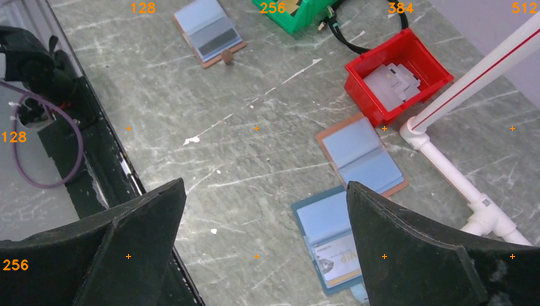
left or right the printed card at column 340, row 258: right
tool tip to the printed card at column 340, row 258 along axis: 3in
